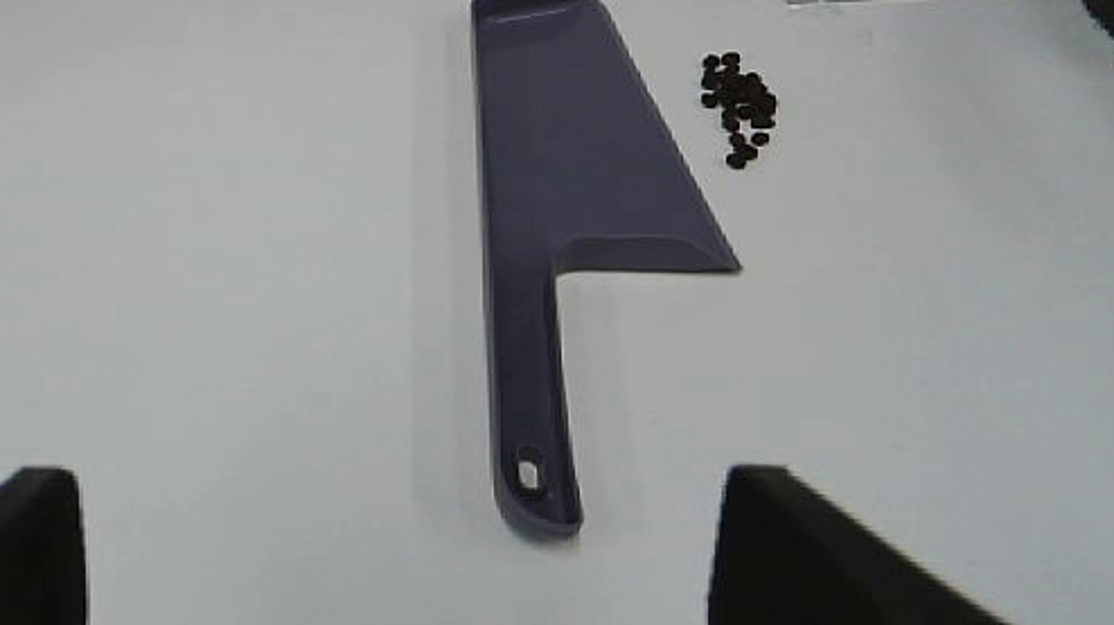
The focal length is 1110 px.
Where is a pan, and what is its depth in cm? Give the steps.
Location: (585, 192)
Endpoints: (485, 263), (730, 252)
Apparent size = √((730 − 485)² + (263 − 252)²) = 245 px
Real size ≈ 10.6 cm
Distance = focal length × real size / apparent size = 1110 × 10.6 / 245 = 48.0 cm
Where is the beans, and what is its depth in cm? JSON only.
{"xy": [740, 109], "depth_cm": 53.7}
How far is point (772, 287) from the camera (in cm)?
46.8
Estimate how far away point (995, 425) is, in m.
0.425
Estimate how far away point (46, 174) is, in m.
0.506
